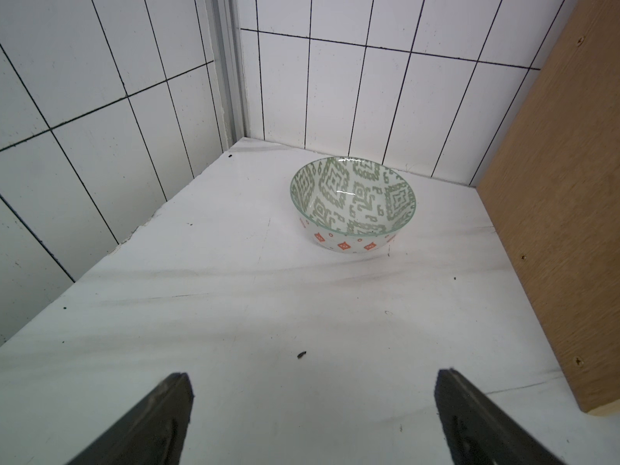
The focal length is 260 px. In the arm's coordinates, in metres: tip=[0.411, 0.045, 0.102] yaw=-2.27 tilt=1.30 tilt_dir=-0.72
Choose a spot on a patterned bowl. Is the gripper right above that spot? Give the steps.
Patterned bowl: at (354, 201)
Going straight down, the gripper lands at: (295, 442)
Offset right in the image: about 0.060 m
Offset up in the image: about 0.199 m
Image right, in the arm's axes = (cos(yaw), sin(yaw)) = (cos(-2.27), sin(-2.27)) = (-0.644, -0.765)
Image up, in the arm's axes = (-sin(yaw), cos(yaw)) = (0.765, -0.644)
Move = offset right * image right + offset up * image up = 0.060 * (-0.644, -0.765) + 0.199 * (0.765, -0.644) = (0.114, -0.174) m
Target = tip + move = (0.411, 0.045) + (0.114, -0.174) = (0.525, -0.129) m
Length of the move = sqrt(0.114^2 + (-0.174)^2) = 0.208 m
Lined up (within 0.02 m)? 0.208 >= 0.02, so no
